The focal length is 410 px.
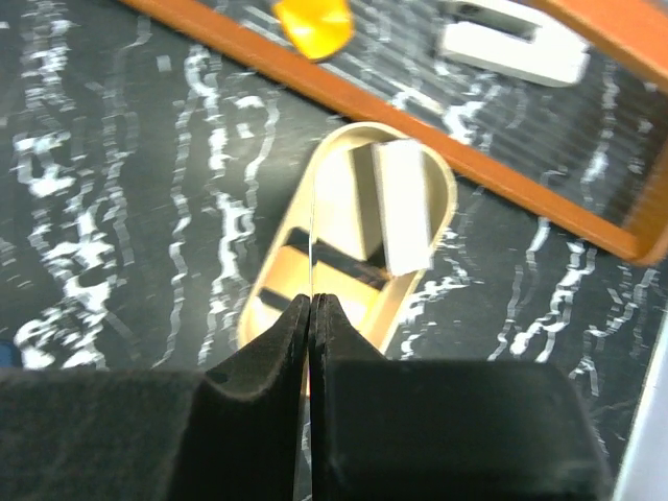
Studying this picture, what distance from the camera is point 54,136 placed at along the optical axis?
27.7 centimetres

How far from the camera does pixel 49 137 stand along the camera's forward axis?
0.909ft

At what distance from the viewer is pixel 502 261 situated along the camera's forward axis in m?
0.342

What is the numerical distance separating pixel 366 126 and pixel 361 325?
150mm

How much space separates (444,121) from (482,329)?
175 mm

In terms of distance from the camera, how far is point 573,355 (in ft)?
1.210

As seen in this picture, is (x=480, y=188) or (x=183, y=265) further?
(x=480, y=188)

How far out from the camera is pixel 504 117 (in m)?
0.321

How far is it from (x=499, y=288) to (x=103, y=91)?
1.100 ft

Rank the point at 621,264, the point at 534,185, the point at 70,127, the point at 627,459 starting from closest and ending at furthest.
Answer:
the point at 70,127 → the point at 534,185 → the point at 621,264 → the point at 627,459

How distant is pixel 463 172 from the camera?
300 millimetres

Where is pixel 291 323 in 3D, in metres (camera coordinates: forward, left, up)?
(0.117, 0.012, -0.019)

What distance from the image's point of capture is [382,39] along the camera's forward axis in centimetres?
29.8

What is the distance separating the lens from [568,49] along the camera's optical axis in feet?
0.924

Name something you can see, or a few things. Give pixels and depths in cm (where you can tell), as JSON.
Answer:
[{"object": "thin card", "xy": [311, 268]}, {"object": "oval tray", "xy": [451, 195], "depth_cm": 28.2}]

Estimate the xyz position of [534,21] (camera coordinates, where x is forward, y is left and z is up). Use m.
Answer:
(0.277, -0.136, 0.159)

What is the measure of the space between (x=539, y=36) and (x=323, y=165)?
17.3cm

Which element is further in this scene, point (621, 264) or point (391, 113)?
point (621, 264)
